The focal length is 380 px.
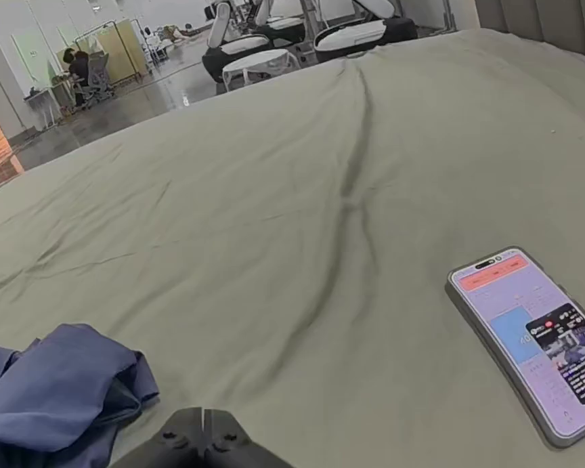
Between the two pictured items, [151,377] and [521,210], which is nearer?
[151,377]

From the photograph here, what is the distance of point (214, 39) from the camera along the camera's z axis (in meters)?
3.657

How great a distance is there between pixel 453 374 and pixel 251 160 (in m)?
0.433

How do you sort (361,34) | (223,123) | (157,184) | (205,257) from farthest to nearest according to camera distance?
1. (361,34)
2. (223,123)
3. (157,184)
4. (205,257)

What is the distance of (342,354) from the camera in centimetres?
25.2

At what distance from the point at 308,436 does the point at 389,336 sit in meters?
0.088

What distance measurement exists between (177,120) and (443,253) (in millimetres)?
849

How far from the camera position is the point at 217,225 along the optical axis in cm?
43.3

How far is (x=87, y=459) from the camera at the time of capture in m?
0.202

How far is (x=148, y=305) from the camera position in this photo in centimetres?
33.9

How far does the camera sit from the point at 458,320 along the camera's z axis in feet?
0.827

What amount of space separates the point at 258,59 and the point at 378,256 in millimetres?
1494

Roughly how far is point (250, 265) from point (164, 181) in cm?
31.2

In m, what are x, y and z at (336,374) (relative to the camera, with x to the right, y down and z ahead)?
(0.031, 0.089, 0.239)

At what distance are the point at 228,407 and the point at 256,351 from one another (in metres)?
0.049

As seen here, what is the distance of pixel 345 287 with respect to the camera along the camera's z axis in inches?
11.97

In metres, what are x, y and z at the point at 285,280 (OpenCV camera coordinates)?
(-0.006, 0.039, 0.327)

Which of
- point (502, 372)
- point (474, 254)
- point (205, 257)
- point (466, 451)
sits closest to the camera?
point (466, 451)

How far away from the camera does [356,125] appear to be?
579mm

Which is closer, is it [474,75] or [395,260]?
[395,260]

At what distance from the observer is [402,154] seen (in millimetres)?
466

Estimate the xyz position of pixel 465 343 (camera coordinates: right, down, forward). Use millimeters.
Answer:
(116, 68, 235)

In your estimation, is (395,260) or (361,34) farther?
(361,34)
